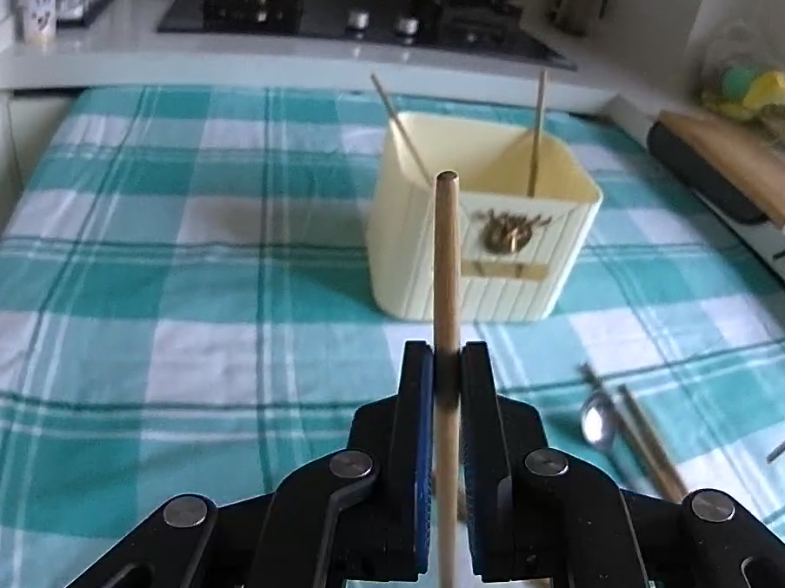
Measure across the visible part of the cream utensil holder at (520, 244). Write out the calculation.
Real size ~ 18.0 cm
Edges: (468, 321), (498, 124)
Apparent size = sqrt((498 - 468)**2 + (321 - 124)**2) = 199 px
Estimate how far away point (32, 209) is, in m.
0.413
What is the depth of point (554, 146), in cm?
48.2
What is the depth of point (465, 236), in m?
0.386
